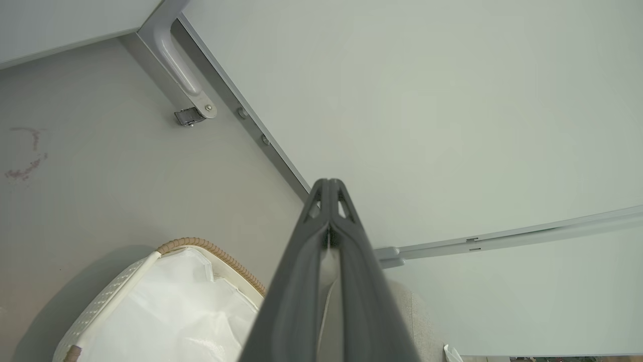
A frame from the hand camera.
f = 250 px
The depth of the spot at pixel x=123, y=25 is 39.4 centimeters.
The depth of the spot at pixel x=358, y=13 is 47.2 centimeters.
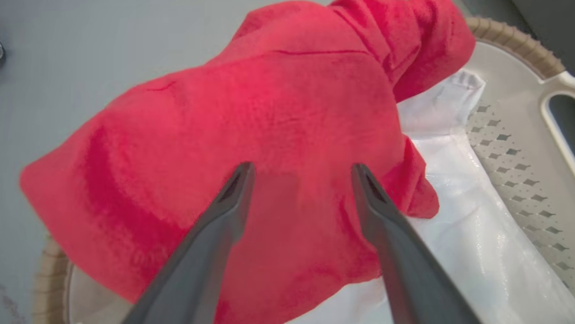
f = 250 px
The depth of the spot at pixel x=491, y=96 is 15.5 centimeters.
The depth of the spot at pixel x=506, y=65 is 13.5 centimeters.
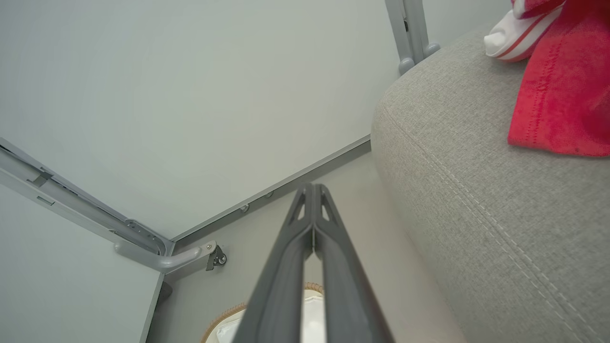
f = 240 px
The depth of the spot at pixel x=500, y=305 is 16.6 centimeters.
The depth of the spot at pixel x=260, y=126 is 63.9 centimeters.
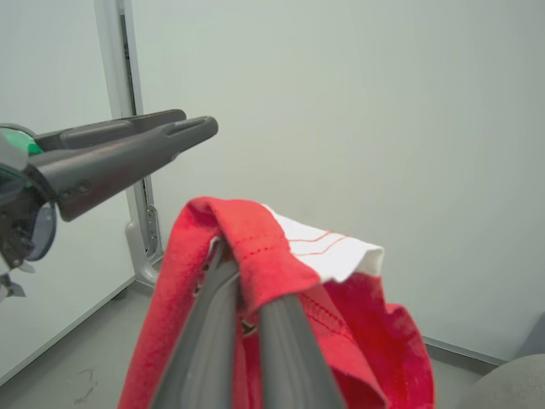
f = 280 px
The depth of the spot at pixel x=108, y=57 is 55.3 centimeters.
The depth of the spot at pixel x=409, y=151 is 54.6 centimeters.
